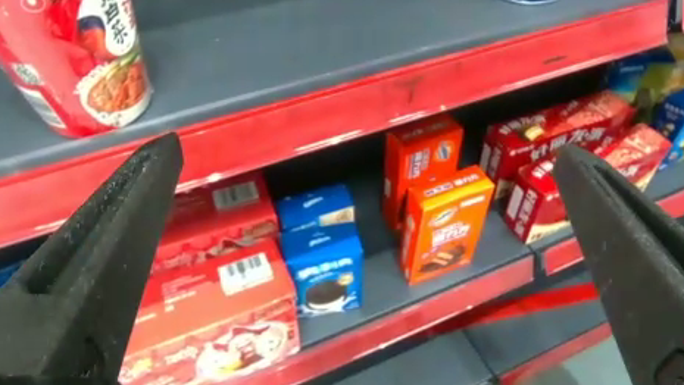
Along the viewing direction, how far away is pixel (369, 171)?

84.7 centimeters.

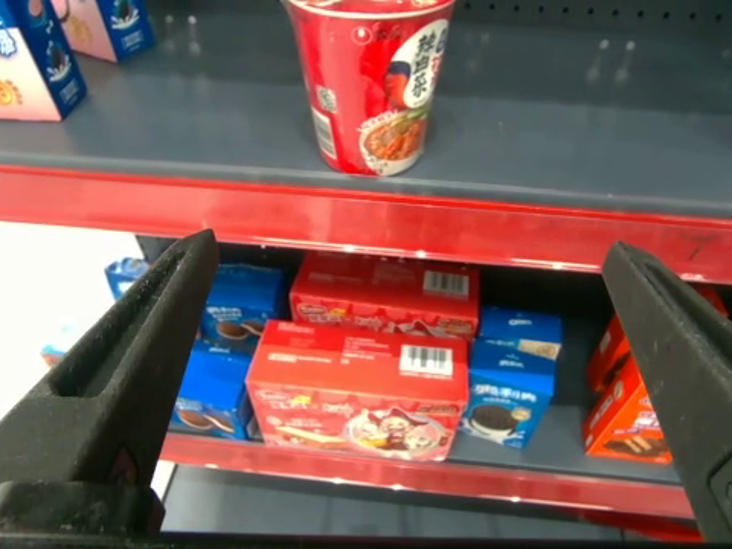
Along the viewing direction, how far away is the red cup noodle near (374, 77)?

27.8 centimeters.

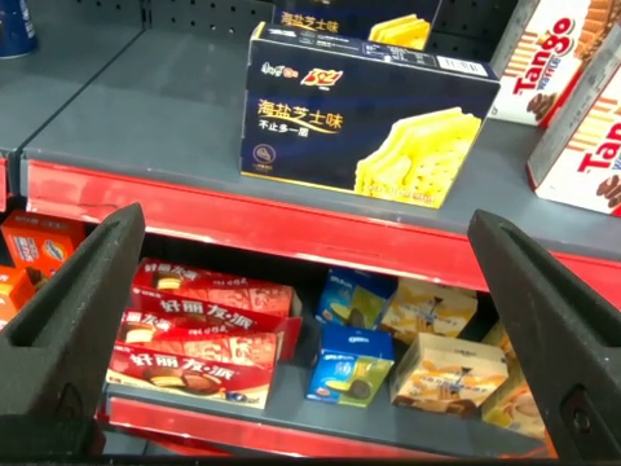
Along the viewing direction, how far away is the dark blue cracker box near (366, 110)?

25.1 centimeters.

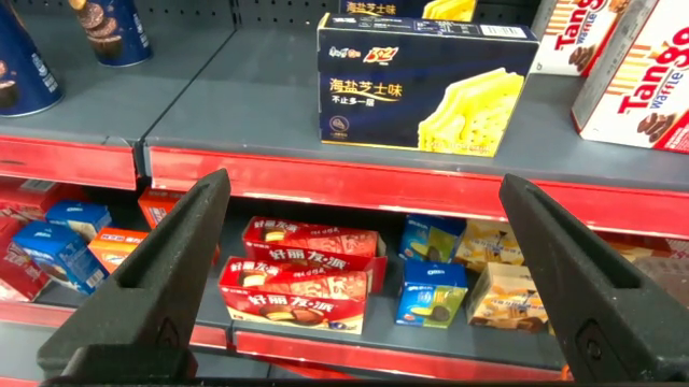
Along the viewing direction, how far away is the dark blue biscuit box near (424, 87)?

24.4 centimeters.

